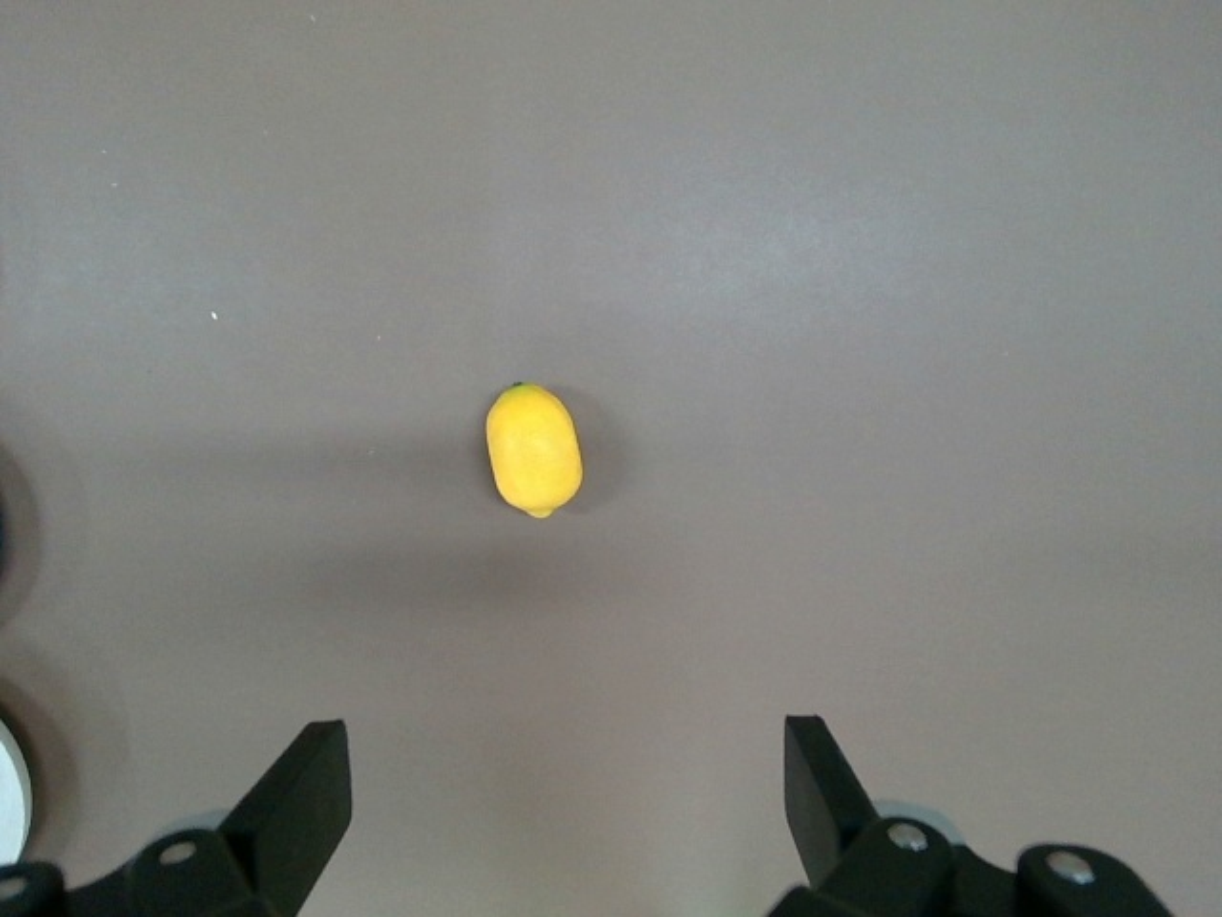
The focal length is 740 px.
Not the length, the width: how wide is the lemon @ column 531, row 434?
58 mm

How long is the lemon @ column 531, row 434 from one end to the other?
89 mm

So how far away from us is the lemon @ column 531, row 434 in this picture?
476 mm

